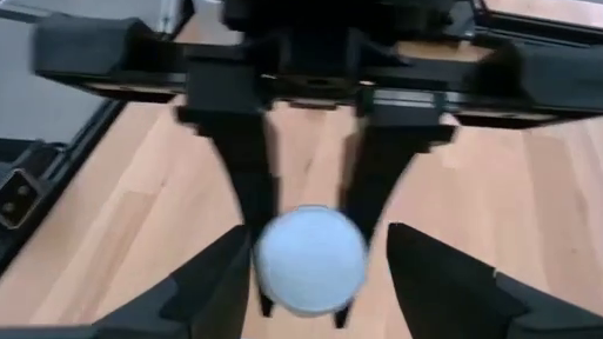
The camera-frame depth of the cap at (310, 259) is 92 mm.
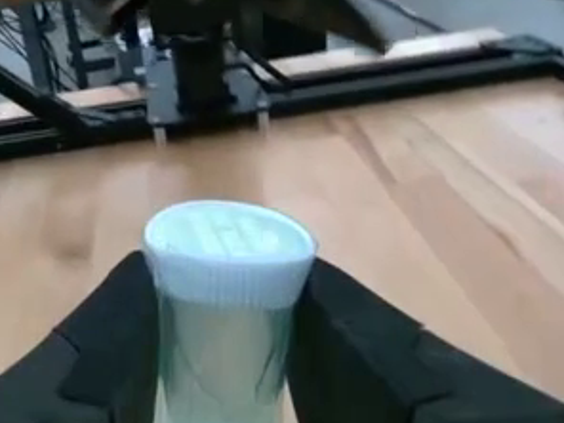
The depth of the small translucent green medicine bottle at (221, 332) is 90 mm.
